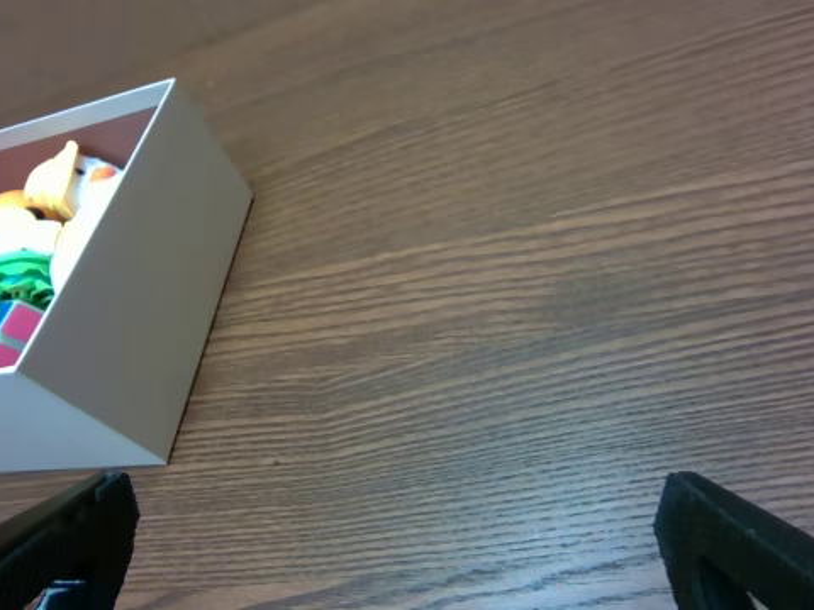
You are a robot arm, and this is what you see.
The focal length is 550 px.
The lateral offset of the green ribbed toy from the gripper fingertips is 201 mm to the left.
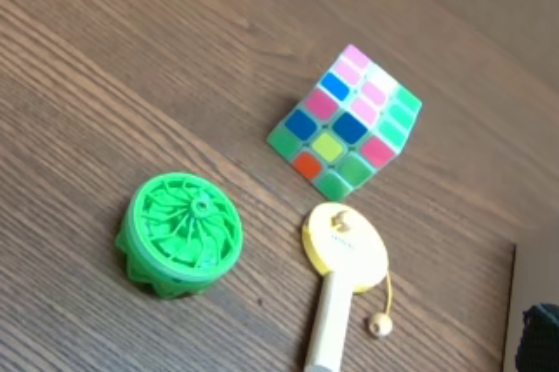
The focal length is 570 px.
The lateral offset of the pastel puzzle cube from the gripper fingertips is 50 mm to the right.
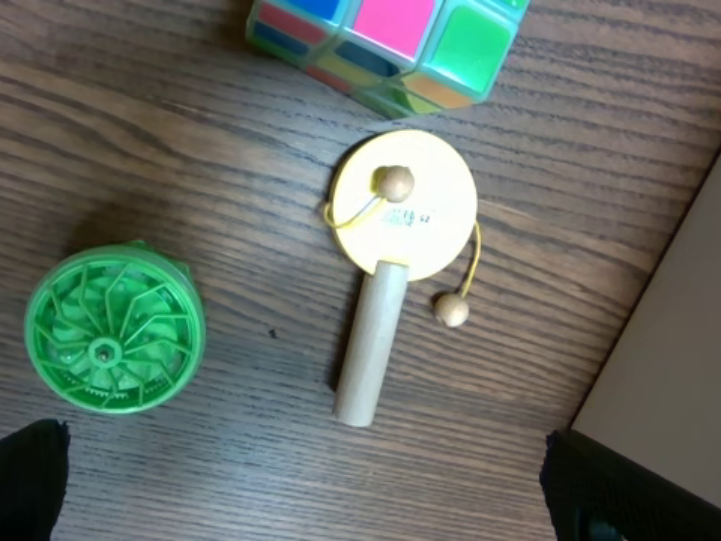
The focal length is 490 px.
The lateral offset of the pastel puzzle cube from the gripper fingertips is 22 mm to the right.
